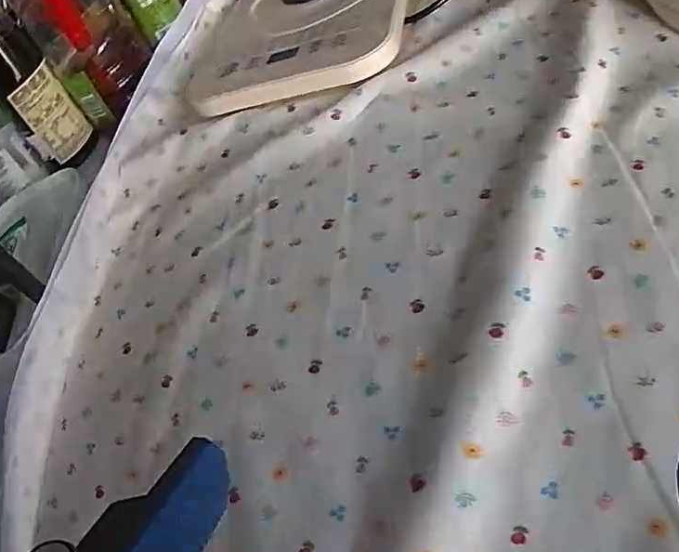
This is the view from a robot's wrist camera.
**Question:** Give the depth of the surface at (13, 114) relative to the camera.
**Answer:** The surface at (13, 114) sits about 437 millimeters away.

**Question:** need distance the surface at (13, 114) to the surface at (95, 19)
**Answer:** My estimate is 112 millimeters.

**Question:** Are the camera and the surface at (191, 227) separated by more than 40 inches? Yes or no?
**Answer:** No.

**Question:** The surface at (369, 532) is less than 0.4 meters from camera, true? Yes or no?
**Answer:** Yes.

